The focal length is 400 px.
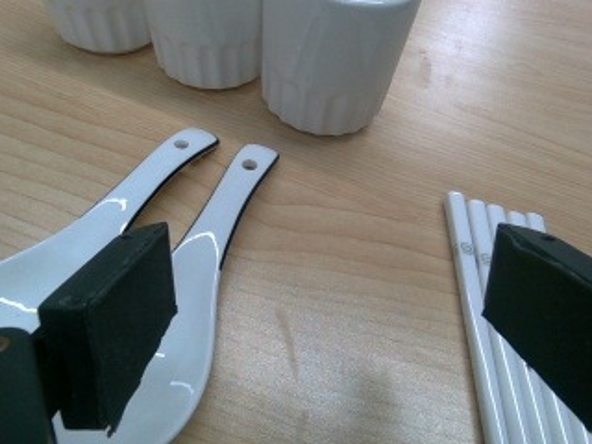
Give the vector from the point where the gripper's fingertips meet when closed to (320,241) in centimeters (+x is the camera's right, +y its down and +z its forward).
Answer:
(0.2, 0.0, 5.2)

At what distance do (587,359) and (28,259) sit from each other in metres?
0.156

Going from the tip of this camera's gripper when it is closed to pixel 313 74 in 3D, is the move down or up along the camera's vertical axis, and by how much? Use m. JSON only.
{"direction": "up", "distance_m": 0.069}

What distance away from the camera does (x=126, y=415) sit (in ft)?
0.343

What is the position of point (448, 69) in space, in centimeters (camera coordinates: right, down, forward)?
(9.3, -9.3, 24.3)

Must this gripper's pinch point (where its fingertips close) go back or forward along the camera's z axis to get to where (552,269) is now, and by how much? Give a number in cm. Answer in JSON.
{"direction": "back", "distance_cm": 3.6}

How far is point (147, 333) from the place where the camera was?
0.082m

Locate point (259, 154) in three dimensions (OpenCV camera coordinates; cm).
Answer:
(-1.6, -3.0, 17.7)

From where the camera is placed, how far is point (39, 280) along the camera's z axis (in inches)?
5.16

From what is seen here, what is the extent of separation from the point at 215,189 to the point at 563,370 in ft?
0.407

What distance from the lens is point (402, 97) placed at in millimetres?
223

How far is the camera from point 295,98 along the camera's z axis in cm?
17.9

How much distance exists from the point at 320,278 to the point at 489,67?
0.616ft

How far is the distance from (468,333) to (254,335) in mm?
78

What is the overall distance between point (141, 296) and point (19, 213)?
0.364 ft

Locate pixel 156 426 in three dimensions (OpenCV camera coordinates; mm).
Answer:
(-37, 53, 104)

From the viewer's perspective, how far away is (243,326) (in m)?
0.140

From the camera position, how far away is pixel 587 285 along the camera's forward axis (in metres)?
0.069

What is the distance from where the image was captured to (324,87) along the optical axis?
16.9 cm

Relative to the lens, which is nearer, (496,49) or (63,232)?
(63,232)

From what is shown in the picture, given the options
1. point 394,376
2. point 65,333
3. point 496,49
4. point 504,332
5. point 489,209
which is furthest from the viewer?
point 496,49

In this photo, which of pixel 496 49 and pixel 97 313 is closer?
pixel 97 313

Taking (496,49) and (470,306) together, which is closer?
(470,306)

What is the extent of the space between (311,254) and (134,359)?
9.3 cm

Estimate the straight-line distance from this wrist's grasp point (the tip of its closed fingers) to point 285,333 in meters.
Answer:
0.044

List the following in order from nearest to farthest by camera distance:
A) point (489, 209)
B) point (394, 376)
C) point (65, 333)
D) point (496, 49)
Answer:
point (65, 333), point (394, 376), point (489, 209), point (496, 49)

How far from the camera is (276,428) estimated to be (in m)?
0.124
